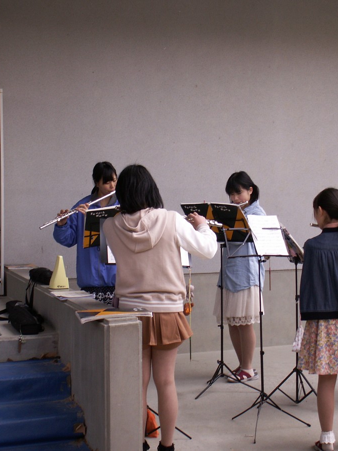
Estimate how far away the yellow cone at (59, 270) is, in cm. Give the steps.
Endpoints: (59, 255), (58, 289)
Physical span ≈ 20.6 cm
Span in pixels = √((59 - 58)² + (289 - 255)²) = 34 px
Focal length ≈ 610 px
Depth = focal length · physical span / span in pixels = 610 · 20.6 / 34 = 369.6 cm
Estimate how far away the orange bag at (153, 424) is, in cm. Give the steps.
Endpoints: (148, 406), (148, 437)
Physical span ≈ 16.7 cm
Span in pixels = 437 - 406 = 31 px
Depth = focal length · physical span / span in pixels = 610 · 16.7 / 31 = 328.6 cm
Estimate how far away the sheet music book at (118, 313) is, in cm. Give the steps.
Endpoints: (77, 318), (150, 312)
Physical span ≈ 30.4 cm
Span in pixels = √((150 - 77)² + (318 - 312)²) = 73 px
Depth = focal length · physical span / span in pixels = 610 · 30.4 / 73 = 254.0 cm
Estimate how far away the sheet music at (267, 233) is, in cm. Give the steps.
Endpoints: (246, 215), (288, 255)
Physical span ≈ 33.8 cm
Span in pixels = √((288 - 246)² + (255 - 215)²) = 58 px
Depth = focal length · physical span / span in pixels = 610 · 33.8 / 58 = 355.5 cm
